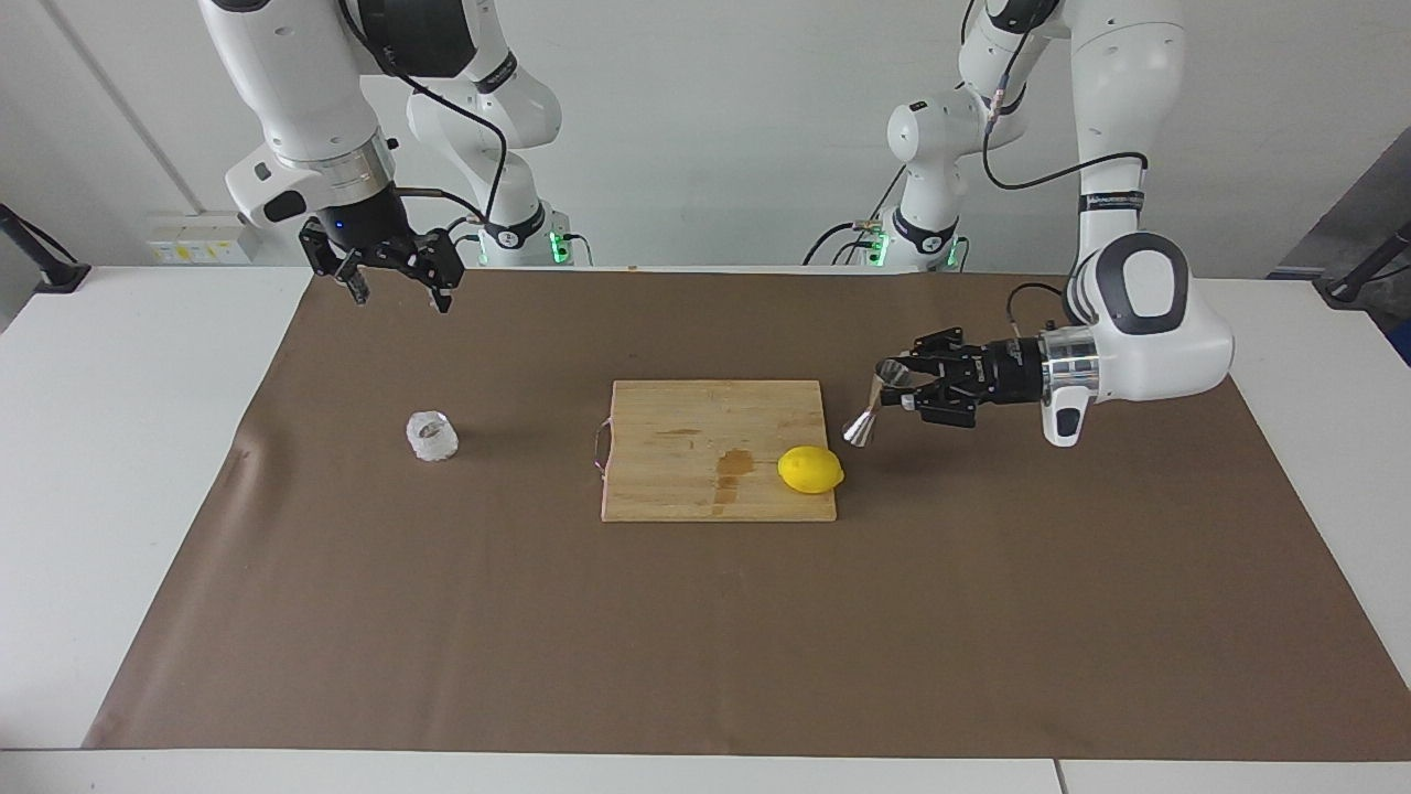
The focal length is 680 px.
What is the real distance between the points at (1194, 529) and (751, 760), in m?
0.706
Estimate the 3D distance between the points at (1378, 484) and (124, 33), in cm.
250.1
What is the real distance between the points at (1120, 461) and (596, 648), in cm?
81.2
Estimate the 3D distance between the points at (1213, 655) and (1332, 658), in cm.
15.5
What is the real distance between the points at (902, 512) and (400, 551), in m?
0.700
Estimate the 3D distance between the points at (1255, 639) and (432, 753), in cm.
103.4
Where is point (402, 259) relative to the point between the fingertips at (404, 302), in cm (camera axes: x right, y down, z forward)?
3.2, -3.2, -7.5
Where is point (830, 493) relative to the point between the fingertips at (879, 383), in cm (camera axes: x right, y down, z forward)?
-3.2, 15.3, 14.2
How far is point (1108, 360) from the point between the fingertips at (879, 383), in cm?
23.9
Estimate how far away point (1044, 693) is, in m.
0.825
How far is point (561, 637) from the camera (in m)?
0.858
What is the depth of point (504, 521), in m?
0.951
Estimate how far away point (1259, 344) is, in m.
1.170
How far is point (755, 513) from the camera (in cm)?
94.7
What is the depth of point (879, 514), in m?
0.966
